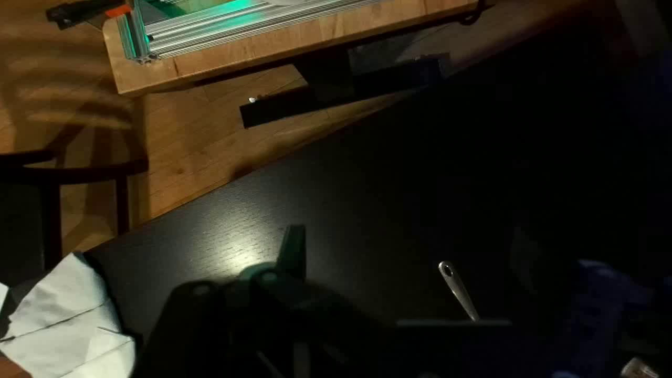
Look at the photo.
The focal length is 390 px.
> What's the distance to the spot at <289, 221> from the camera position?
approx. 55.8 centimetres
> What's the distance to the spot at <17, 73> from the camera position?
approx. 141.7 centimetres
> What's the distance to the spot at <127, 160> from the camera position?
approx. 137.2 centimetres
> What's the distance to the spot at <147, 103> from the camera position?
approx. 135.9 centimetres
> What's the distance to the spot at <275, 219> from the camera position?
approx. 56.0 centimetres
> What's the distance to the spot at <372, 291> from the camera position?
approx. 55.4 centimetres
